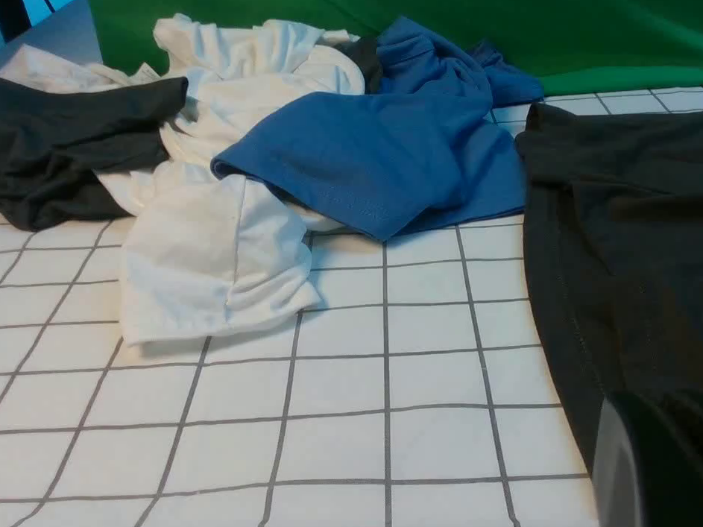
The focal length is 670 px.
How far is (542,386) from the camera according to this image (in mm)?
323

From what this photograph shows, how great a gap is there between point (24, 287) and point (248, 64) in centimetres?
25.4

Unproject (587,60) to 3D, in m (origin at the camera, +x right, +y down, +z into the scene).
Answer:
(0.215, -0.185, 0.606)

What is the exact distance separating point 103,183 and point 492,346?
0.296 m

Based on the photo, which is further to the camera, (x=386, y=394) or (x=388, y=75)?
(x=388, y=75)

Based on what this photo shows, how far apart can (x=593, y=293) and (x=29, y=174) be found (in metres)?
0.391

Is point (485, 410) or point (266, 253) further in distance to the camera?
point (266, 253)

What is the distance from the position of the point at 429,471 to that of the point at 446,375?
0.199ft

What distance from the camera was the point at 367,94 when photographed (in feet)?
1.787

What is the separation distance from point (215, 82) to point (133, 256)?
208 millimetres

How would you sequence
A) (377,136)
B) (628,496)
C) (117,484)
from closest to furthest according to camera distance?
(628,496), (117,484), (377,136)

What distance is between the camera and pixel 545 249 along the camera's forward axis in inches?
16.29

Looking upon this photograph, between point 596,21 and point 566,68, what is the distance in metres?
0.047

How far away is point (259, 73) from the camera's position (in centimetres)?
55.9

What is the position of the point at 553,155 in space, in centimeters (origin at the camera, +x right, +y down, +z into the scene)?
(15.0, -8.0, 49.3)

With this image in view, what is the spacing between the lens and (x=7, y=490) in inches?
11.99

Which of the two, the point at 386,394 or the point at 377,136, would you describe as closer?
the point at 386,394

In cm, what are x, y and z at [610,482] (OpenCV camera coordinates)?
(4.1, 3.5, 10.5)

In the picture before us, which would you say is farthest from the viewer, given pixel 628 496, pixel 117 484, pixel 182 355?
pixel 182 355

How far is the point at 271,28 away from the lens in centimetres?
58.4

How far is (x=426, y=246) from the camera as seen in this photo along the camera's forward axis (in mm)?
436

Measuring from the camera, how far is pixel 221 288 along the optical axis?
1.251ft

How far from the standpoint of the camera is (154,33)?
0.619m
